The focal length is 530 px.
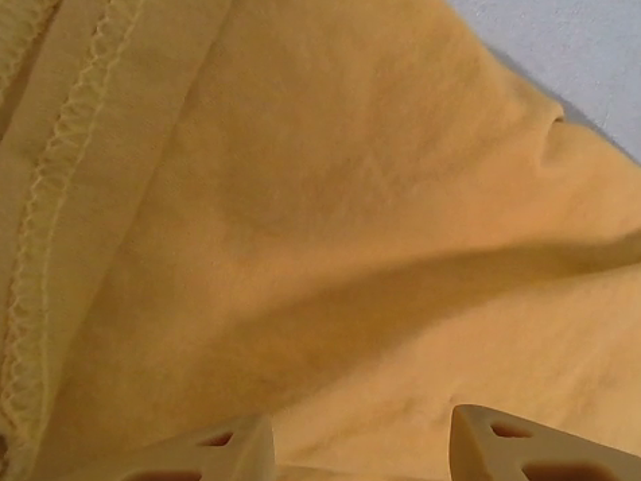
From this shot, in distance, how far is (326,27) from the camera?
0.120 meters

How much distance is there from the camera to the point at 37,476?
10.3 centimetres

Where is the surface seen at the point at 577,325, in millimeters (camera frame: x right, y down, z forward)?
(83, 27, 163)

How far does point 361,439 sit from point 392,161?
0.073 metres

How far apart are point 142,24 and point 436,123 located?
0.237 ft

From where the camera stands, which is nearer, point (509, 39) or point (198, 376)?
point (198, 376)

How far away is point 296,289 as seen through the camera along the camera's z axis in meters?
0.124

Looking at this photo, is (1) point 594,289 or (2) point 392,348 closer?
(2) point 392,348

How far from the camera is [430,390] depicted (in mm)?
143

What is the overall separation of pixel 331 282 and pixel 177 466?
0.062 metres

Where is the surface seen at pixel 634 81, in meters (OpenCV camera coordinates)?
(0.114, -0.058, 0.182)

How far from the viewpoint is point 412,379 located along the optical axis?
14.0 cm

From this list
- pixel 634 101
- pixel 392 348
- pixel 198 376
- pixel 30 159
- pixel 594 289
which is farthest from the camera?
pixel 634 101

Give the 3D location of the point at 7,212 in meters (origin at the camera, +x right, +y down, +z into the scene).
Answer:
(-0.051, -0.005, 0.088)

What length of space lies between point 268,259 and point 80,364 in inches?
1.71

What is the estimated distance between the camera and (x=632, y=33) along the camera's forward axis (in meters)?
0.178

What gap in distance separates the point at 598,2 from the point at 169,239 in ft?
0.519

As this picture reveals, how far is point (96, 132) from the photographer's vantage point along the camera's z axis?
0.094 metres

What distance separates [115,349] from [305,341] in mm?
42

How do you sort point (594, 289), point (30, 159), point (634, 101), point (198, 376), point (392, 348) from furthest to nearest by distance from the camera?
point (634, 101)
point (594, 289)
point (392, 348)
point (198, 376)
point (30, 159)

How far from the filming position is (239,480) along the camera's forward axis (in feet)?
0.239

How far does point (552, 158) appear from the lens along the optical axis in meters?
0.144

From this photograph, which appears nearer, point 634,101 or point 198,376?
point 198,376
